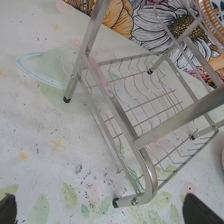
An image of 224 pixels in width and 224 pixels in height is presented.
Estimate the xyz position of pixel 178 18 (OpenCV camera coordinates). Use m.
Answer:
(0.204, -0.273, 0.538)

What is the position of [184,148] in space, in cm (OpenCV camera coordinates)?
(20.2, 9.5, 49.2)

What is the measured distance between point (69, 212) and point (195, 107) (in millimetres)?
261

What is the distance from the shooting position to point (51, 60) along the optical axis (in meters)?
0.41

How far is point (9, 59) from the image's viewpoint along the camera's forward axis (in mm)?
361

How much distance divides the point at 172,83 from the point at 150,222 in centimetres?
41.7

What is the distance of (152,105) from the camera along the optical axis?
1.665 ft

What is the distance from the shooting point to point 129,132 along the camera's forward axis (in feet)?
0.76

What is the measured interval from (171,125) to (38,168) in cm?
24.2

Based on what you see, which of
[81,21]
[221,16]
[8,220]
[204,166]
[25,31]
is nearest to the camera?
[8,220]

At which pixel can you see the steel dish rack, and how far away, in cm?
[148, 109], 49.4 cm

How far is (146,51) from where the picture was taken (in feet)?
2.03

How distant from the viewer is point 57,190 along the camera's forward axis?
11.69 inches

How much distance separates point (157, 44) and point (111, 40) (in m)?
0.18

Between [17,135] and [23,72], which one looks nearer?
[17,135]

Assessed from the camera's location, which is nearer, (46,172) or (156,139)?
(156,139)

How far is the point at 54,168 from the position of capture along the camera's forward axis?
31.0 centimetres

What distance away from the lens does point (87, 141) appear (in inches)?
14.28
